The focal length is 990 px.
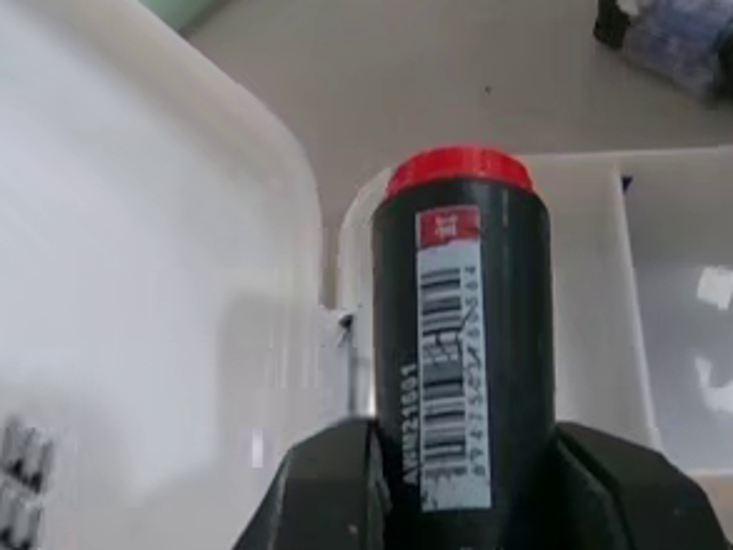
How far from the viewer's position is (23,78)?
0.428 feet

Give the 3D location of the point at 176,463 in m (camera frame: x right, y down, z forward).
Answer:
(-0.025, 0.025, 0.128)

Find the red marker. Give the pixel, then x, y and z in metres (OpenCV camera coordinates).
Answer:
(456, 363), at (0.008, 0.008, 0.088)

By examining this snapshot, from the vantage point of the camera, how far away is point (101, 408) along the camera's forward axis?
119mm

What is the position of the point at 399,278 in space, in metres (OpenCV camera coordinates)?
(0.003, 0.001, 0.096)

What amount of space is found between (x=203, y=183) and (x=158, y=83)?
16mm

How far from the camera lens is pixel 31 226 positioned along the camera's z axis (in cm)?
12.1

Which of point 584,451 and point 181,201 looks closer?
point 584,451

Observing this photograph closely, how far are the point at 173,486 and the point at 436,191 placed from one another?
2.16 inches

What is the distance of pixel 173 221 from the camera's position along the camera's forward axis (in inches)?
5.76

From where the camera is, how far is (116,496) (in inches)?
4.54

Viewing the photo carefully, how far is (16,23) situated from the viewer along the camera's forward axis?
13.2 centimetres

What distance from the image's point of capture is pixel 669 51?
187mm

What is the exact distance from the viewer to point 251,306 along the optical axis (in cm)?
15.5

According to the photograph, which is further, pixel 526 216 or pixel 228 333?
pixel 228 333

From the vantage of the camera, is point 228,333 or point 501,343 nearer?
point 501,343
